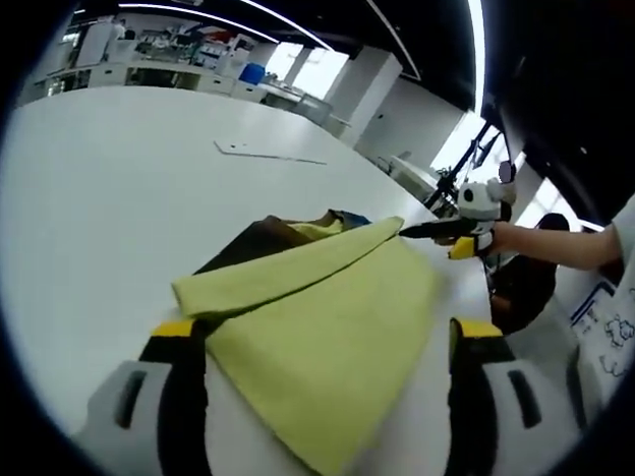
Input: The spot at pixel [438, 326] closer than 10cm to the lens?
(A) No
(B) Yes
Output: (A)
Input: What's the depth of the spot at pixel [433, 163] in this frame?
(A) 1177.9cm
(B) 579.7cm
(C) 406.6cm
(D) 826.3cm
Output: (C)
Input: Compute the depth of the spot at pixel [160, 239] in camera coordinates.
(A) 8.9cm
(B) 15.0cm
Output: (B)
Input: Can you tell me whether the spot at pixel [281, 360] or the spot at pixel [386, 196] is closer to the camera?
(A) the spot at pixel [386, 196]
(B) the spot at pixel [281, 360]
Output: (B)
